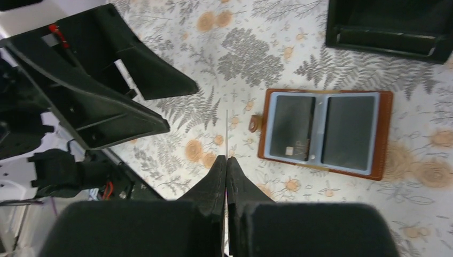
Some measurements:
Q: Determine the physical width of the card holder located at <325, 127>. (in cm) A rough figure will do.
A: 10 cm
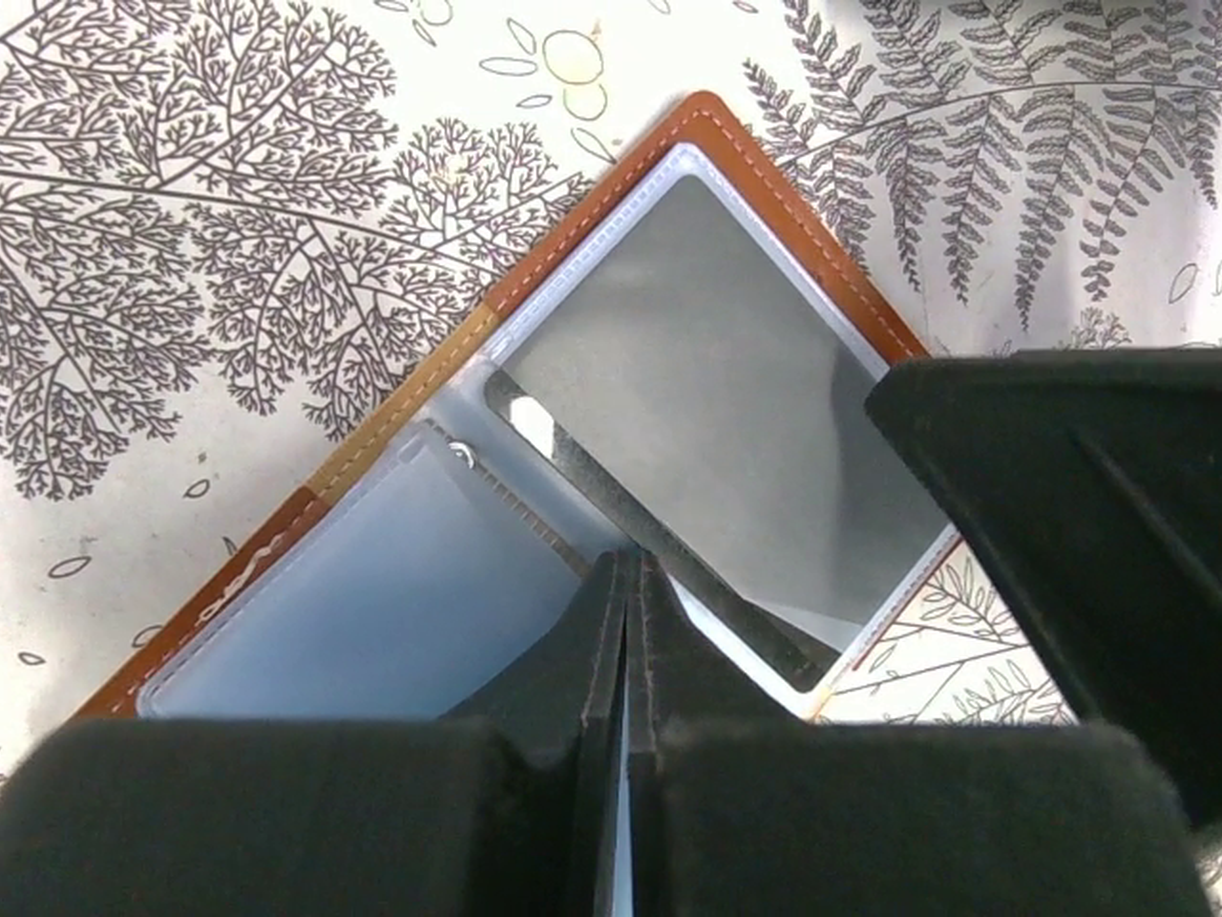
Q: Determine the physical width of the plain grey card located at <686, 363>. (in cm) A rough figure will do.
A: 5 cm
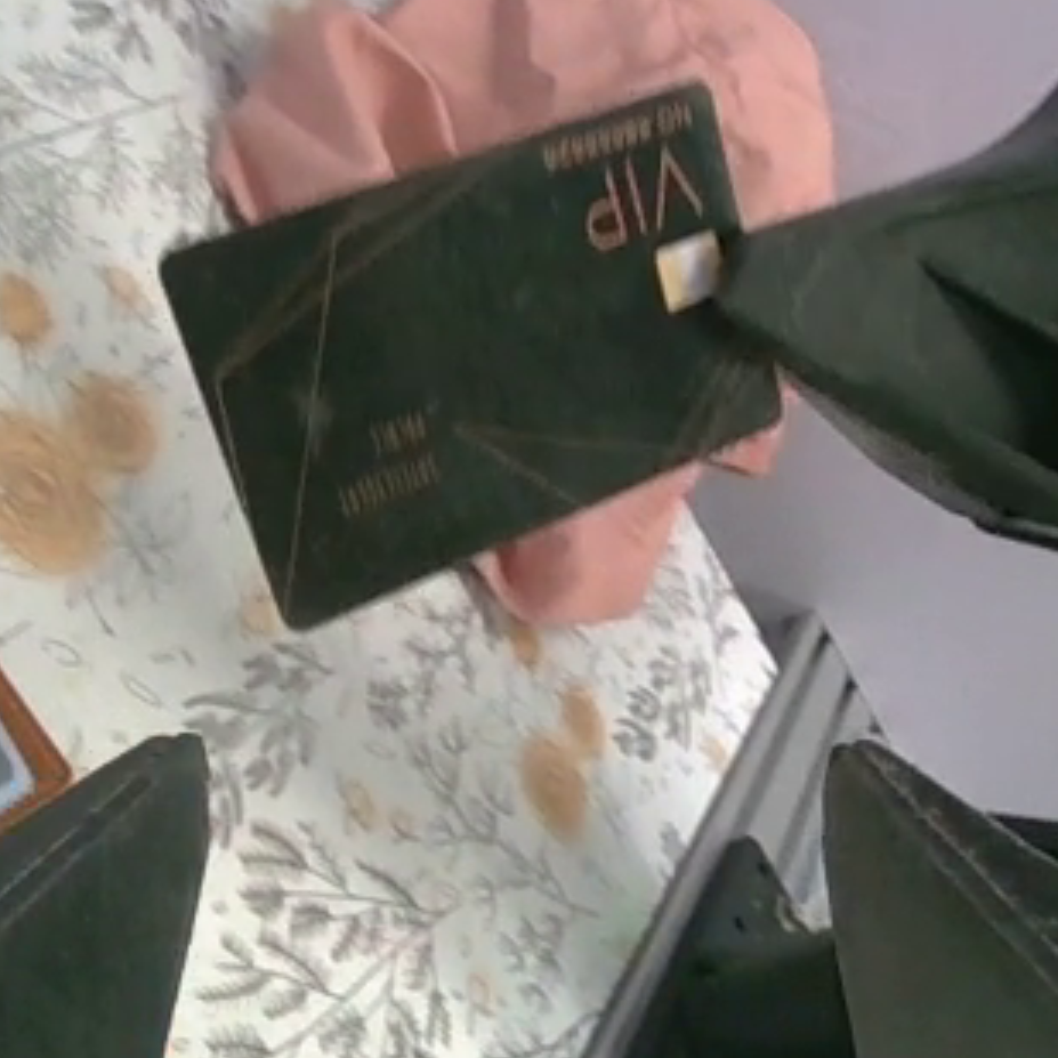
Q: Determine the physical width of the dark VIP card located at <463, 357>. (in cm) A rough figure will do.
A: 5 cm
